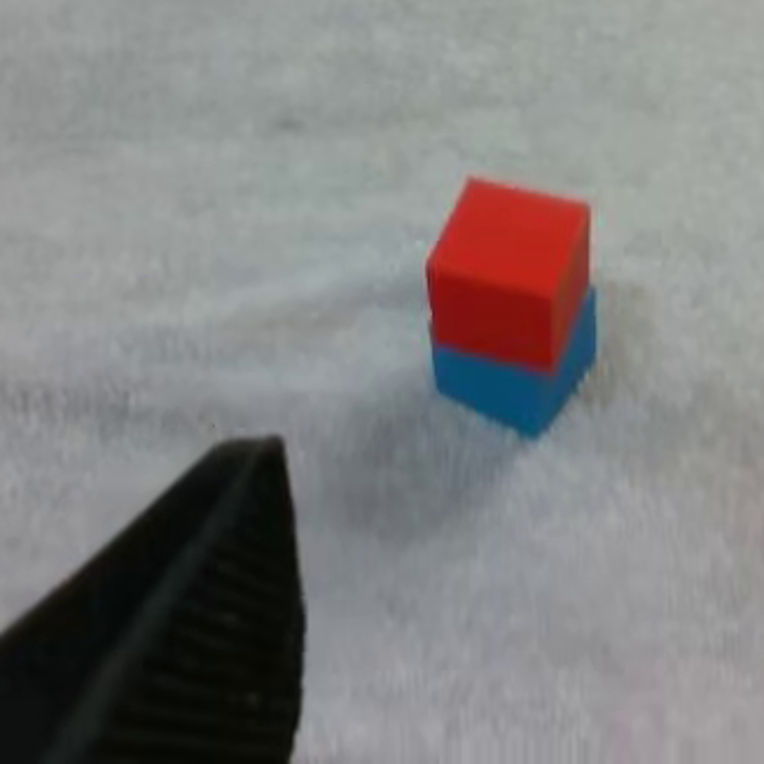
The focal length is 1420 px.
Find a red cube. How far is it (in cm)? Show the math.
Position in the image: (505, 272)
Endpoints: (485, 358), (529, 193)
Size in the image = sqrt((529 - 485)^2 + (358 - 193)^2) = 171 px
Physical size: about 5.4 cm
Depth = focal length * physical size / size in the image = 1420 * 5.4 / 171 = 44.8 cm
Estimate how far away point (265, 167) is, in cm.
56.1
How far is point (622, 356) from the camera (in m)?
0.492
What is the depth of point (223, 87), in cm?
59.3
